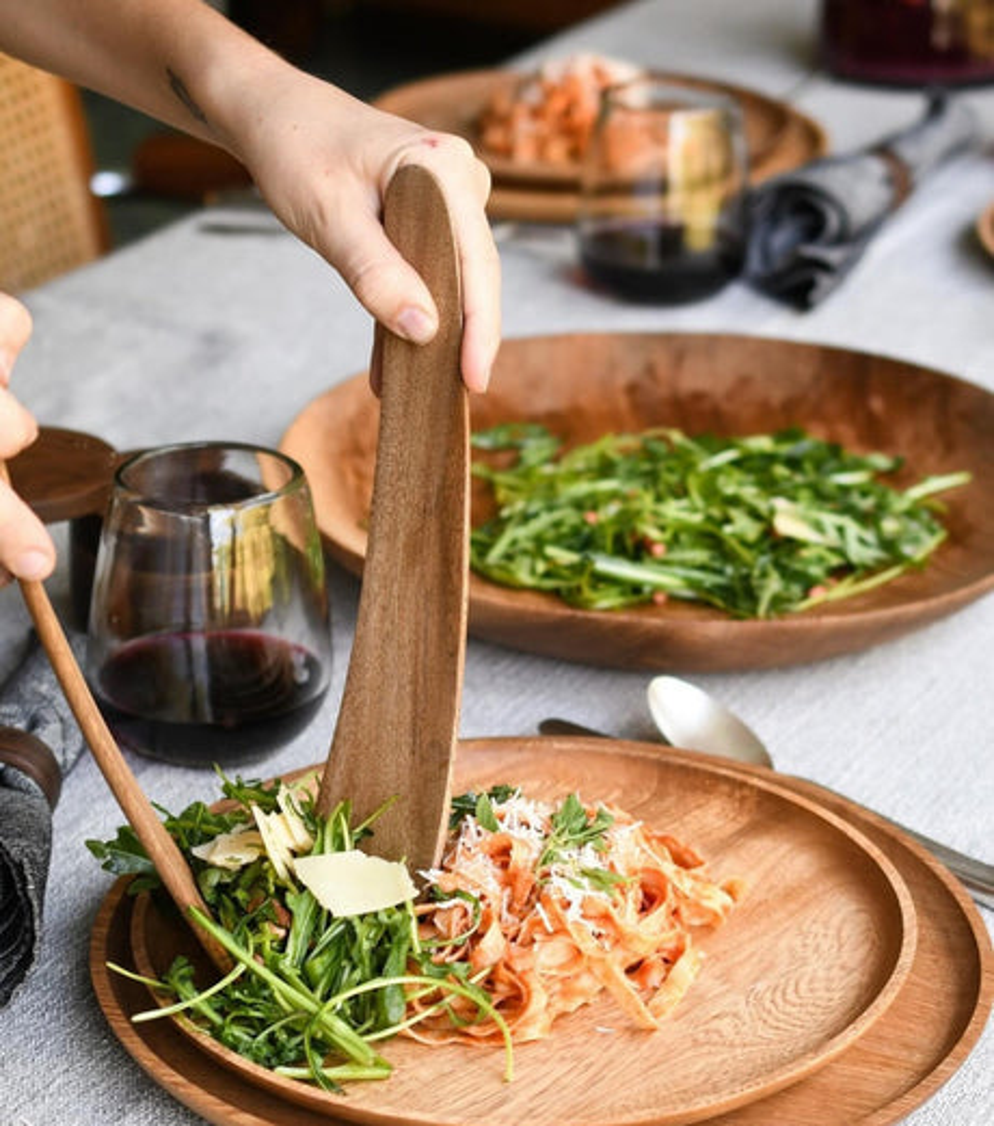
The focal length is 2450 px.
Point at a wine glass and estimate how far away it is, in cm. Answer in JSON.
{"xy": [208, 604], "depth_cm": 89.7}
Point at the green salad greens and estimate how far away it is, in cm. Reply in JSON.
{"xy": [701, 519], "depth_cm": 106.8}
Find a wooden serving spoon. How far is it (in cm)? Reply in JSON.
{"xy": [409, 563], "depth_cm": 81.8}
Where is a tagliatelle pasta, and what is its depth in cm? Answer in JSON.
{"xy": [565, 917], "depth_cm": 78.9}
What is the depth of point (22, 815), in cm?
84.3
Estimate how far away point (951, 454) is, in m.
1.175
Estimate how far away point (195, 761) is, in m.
0.937
